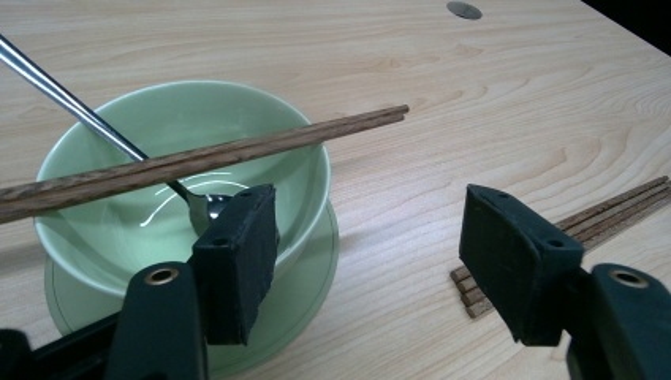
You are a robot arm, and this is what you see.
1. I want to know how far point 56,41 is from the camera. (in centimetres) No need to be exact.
29 centimetres.
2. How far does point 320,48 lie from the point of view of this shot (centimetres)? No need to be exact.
35 centimetres.
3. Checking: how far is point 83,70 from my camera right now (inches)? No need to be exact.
11 inches.
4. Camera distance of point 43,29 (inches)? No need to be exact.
12 inches.
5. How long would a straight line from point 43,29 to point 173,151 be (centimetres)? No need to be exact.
23 centimetres.
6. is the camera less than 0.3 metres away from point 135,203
Yes.
